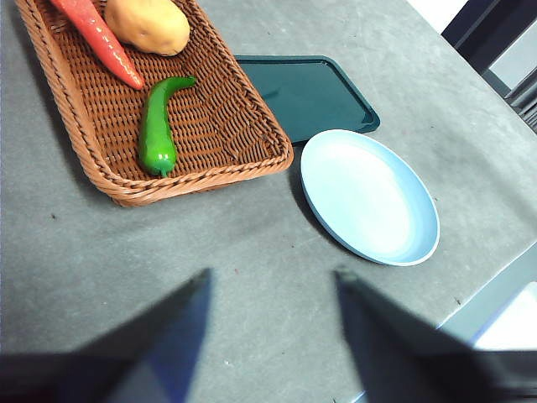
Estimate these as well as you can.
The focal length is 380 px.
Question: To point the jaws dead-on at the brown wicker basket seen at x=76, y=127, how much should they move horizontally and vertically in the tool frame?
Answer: Go 5.9 inches left and 0.9 inches up.

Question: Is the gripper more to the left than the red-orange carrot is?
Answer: no

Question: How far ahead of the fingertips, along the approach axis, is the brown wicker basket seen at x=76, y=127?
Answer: I'd say 7.0 inches.

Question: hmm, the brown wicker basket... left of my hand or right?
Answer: I'd say left.

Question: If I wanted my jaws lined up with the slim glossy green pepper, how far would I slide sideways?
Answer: Around 4.2 inches left.

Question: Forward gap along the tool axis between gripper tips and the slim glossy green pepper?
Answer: Roughly 9.3 inches ahead of the tips.

